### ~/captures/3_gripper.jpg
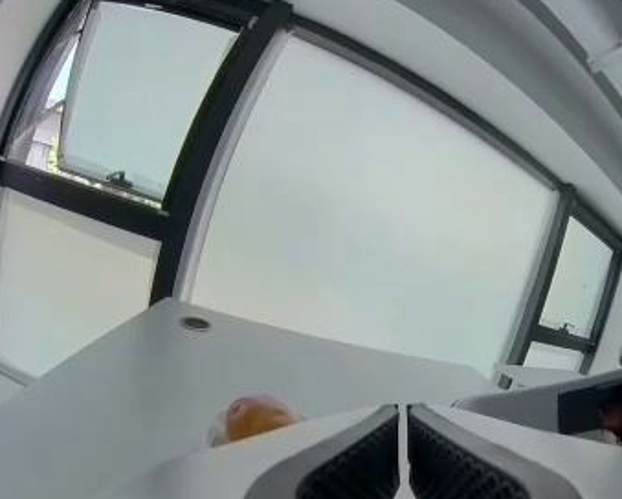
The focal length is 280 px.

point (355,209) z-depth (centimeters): 107.0
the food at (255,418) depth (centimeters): 25.7
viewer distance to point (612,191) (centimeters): 86.5
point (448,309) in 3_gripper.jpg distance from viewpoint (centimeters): 114.4
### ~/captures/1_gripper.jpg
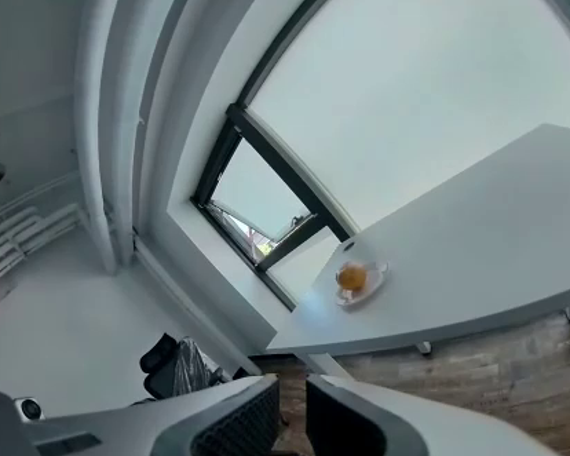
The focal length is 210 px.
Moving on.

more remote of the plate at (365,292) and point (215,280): point (215,280)
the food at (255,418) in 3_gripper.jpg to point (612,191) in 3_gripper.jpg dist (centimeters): 175.5
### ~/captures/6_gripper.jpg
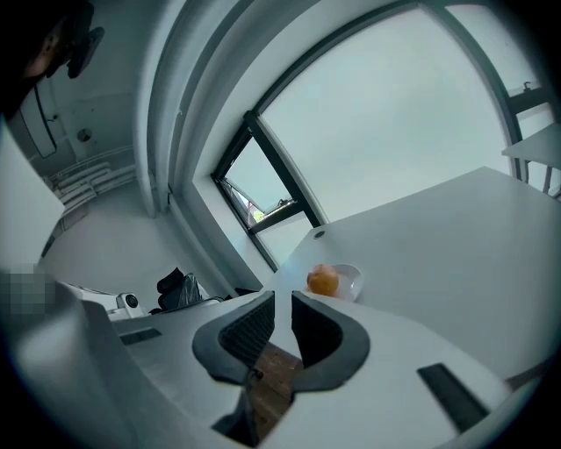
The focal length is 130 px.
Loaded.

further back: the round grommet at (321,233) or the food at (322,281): round grommet
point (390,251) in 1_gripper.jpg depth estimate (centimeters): 49.1
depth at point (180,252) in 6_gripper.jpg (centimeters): 182.5
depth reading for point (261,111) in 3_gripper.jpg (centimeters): 101.2
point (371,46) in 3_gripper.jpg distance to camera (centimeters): 95.3
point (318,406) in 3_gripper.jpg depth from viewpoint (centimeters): 39.4
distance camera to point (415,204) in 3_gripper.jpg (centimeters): 108.9
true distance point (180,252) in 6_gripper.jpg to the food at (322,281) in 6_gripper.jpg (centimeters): 233.4
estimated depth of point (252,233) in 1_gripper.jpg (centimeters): 194.0
